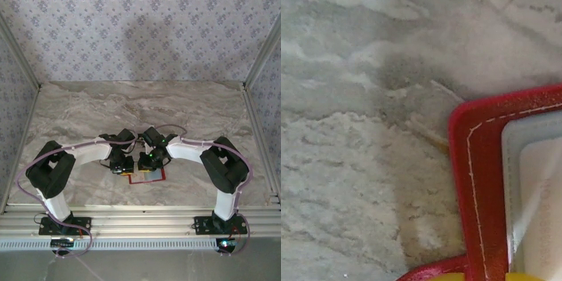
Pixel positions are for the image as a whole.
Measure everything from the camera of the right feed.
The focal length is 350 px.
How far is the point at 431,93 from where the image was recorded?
69 mm

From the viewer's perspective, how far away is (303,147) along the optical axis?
0.234 feet

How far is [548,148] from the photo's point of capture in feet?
0.233

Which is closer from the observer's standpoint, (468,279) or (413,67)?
(413,67)

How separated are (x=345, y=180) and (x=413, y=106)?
0.021m

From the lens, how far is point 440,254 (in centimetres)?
8.7

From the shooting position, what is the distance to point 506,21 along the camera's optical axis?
0.065 m

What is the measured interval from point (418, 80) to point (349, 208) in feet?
0.104

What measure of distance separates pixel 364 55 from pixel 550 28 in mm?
35

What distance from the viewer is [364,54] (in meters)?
0.065

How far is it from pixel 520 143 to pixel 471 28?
0.025 meters

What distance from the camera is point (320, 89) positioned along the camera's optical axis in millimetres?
67

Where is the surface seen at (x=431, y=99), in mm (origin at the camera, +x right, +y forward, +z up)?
(2, 70, 8)

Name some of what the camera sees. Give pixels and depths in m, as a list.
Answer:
- flat red bifold card holder [480, 213]: 0.077 m

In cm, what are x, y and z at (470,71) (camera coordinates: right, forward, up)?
(1.0, 6.8, 1.3)

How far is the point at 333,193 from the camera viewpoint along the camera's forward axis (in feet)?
0.250
